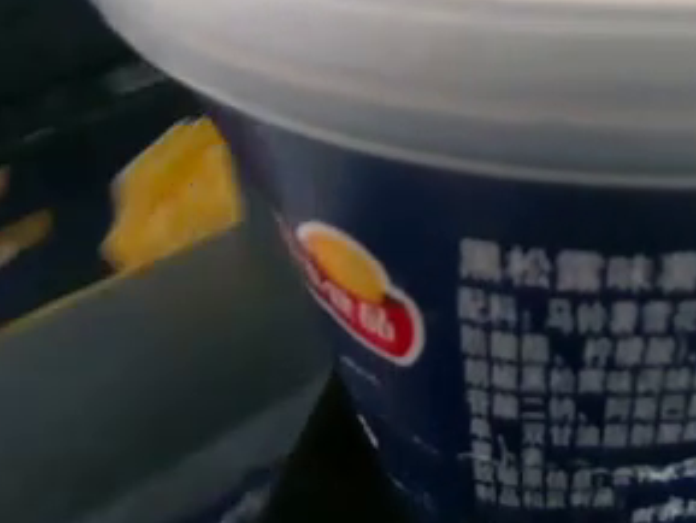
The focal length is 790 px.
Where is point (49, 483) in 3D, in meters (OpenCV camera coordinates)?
(-0.130, 0.099, 0.379)

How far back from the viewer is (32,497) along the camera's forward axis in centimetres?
37.6

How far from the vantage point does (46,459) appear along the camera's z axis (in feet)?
1.273

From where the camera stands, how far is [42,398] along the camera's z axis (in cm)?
41.0

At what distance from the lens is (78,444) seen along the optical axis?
0.392m

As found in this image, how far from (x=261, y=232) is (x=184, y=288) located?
5.6 centimetres

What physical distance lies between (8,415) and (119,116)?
0.496 feet

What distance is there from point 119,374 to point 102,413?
0.022 m

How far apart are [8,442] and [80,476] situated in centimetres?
4.0

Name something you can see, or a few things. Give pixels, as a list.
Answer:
- can [646,391]

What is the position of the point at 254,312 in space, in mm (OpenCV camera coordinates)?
(-48, 27, 440)

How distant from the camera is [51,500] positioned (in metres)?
0.374

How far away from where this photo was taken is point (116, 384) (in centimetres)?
41.4

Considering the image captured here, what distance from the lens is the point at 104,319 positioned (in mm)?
438

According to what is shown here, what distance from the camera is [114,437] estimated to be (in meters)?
0.394
